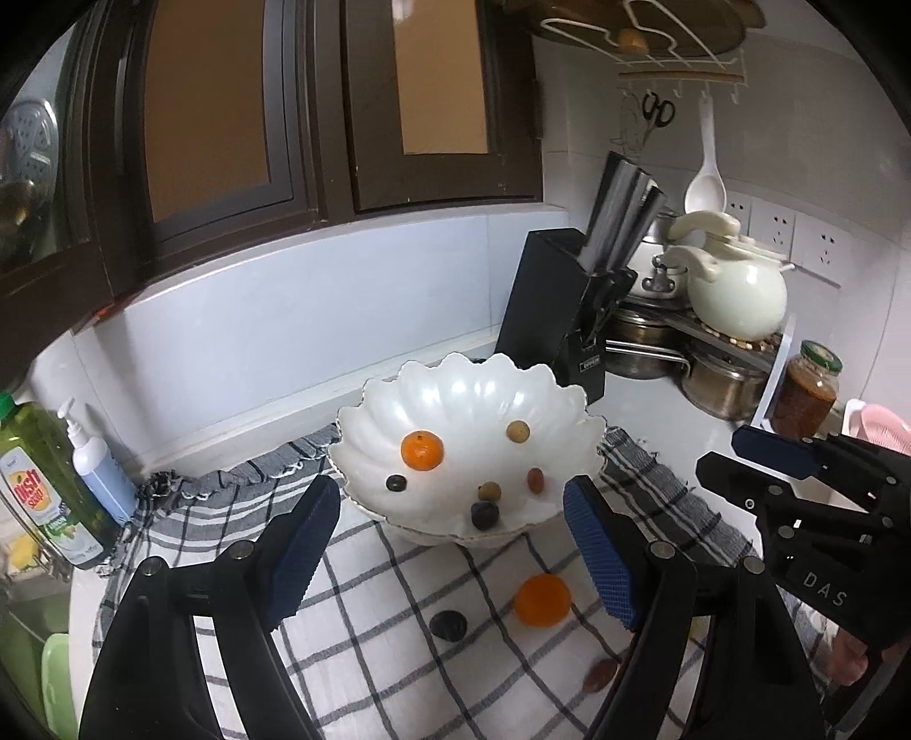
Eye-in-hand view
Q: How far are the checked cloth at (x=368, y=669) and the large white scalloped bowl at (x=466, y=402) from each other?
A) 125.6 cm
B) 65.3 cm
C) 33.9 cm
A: C) 33.9 cm
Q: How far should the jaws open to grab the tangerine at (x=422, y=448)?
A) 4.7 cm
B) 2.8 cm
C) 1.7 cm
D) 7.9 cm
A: A) 4.7 cm
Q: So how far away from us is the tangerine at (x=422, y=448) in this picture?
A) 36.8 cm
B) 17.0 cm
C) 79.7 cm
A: A) 36.8 cm
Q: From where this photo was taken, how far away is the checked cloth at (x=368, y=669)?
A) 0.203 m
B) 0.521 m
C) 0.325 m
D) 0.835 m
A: A) 0.203 m
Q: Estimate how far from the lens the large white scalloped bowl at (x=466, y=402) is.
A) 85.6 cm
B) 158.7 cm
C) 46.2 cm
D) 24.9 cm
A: C) 46.2 cm
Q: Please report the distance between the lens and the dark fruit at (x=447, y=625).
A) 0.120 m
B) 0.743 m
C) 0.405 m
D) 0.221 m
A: D) 0.221 m
